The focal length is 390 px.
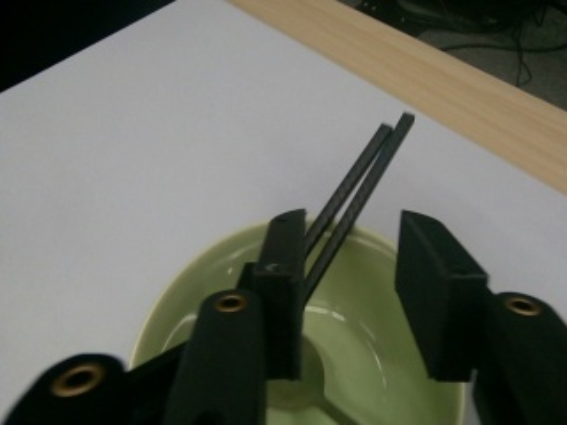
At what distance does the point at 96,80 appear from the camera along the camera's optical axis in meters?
0.36

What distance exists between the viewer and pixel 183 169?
0.957 ft

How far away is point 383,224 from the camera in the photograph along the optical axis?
243 millimetres

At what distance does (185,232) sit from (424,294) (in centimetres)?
20.4

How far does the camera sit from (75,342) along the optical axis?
232mm

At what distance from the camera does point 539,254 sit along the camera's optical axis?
0.709ft

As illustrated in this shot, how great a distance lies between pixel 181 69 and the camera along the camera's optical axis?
35.5 cm

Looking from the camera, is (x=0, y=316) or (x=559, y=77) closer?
(x=0, y=316)

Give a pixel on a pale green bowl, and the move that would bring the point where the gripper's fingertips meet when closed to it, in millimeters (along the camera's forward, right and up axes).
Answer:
(183, 298), offset (58, -61, -30)

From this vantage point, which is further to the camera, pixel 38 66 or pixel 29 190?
pixel 38 66

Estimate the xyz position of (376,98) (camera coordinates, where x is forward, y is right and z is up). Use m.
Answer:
(0.303, 0.075, 0.091)

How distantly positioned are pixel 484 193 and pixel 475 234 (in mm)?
32

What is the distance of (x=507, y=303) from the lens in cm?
6.5

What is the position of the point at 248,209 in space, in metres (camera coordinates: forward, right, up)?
(0.263, -0.023, 0.002)

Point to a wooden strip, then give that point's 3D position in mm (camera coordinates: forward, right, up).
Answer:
(560, 133), at (286, 219, 62)

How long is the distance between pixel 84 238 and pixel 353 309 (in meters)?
0.19

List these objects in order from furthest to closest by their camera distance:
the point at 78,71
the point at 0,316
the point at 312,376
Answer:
the point at 78,71 > the point at 0,316 > the point at 312,376

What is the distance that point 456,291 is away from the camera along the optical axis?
68 mm

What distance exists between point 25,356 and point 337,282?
0.19 metres
